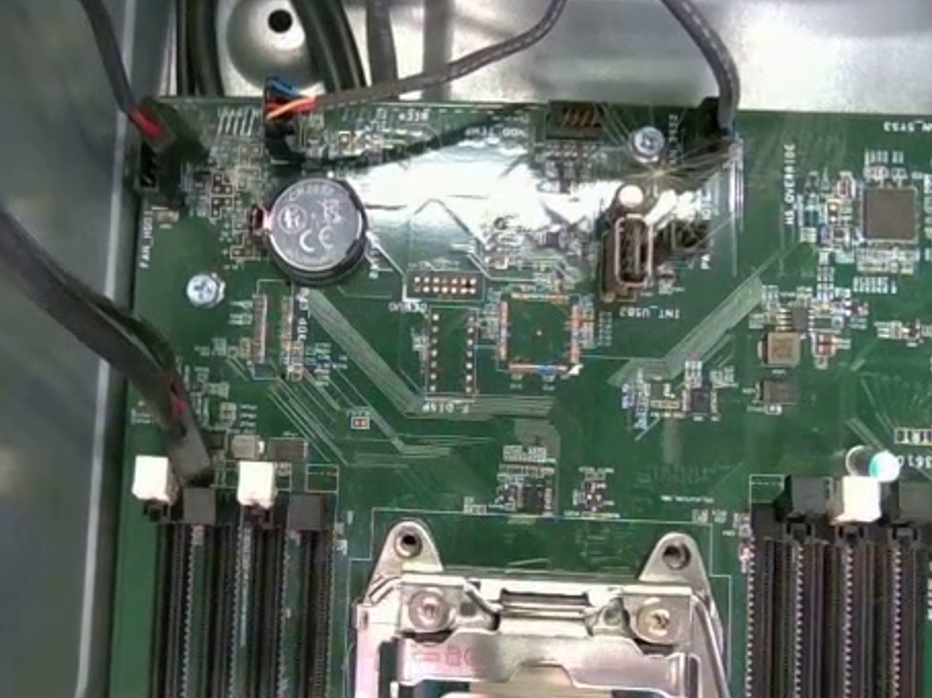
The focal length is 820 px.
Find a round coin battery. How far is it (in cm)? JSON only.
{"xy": [315, 224], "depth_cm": 17.1}
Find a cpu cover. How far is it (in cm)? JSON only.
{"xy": [551, 633], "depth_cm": 16.4}
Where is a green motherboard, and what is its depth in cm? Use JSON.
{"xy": [571, 337], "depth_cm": 17.3}
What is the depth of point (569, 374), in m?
0.17
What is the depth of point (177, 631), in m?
0.17
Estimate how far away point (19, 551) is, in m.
0.14
